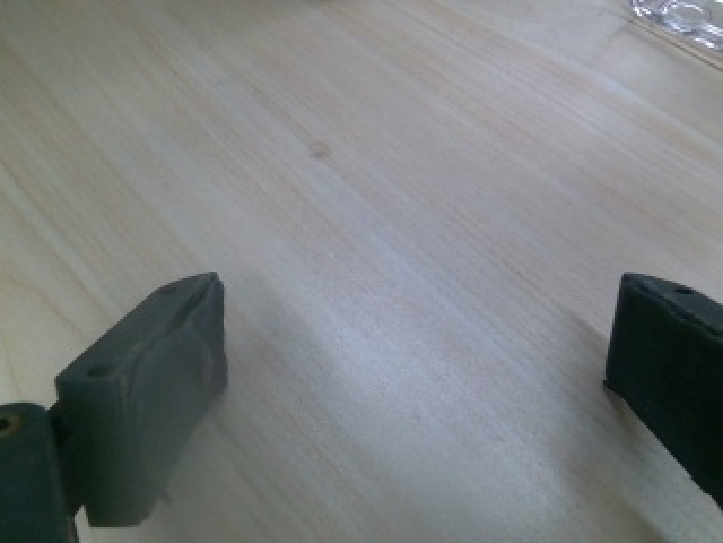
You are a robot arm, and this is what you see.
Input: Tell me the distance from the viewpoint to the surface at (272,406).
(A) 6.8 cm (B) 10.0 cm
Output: B
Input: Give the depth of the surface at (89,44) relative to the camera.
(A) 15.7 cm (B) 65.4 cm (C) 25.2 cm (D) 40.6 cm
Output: A
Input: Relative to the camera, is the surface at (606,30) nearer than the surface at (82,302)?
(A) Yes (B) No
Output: B
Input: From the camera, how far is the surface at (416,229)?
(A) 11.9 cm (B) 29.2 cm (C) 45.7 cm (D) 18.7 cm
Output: A
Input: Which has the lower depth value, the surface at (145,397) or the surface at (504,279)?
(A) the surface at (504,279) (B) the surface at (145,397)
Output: B
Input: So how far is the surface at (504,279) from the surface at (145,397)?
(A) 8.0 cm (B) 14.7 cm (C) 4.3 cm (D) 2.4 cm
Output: A
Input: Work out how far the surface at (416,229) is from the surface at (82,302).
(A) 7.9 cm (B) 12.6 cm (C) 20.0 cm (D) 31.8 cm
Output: A
